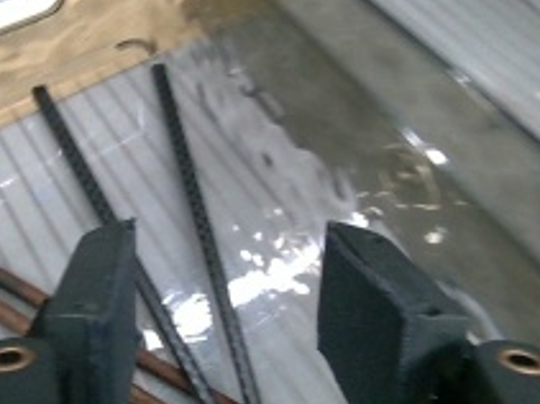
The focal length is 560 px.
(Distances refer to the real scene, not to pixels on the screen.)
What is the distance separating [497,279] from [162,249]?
10.9cm

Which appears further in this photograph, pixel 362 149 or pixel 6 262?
pixel 6 262

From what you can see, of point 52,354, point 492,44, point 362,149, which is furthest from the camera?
point 492,44

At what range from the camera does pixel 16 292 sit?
0.178m

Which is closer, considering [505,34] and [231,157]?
[231,157]

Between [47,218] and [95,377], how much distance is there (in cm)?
14.3

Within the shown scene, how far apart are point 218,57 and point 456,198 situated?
0.103 m

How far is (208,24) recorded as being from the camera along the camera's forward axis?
0.666 ft

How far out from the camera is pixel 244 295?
19.4 cm

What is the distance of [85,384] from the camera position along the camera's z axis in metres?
0.070

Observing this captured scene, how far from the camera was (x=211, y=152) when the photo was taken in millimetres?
224

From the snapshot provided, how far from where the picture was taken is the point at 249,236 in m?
0.206

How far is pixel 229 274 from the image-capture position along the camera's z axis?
197mm

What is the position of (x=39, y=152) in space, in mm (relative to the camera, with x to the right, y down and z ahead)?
(-92, -20, 212)

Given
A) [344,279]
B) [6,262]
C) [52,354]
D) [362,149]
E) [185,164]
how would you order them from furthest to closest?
[185,164], [6,262], [362,149], [344,279], [52,354]

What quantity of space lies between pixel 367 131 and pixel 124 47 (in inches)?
5.22

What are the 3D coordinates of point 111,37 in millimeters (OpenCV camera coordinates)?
(-69, -71, 236)

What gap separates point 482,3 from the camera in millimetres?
294

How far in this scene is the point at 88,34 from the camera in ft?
0.749

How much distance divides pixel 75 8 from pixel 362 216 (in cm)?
13.9

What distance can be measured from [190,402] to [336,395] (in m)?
0.047

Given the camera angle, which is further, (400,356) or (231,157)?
(231,157)

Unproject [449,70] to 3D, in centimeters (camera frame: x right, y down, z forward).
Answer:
(4.7, -3.5, 15.9)
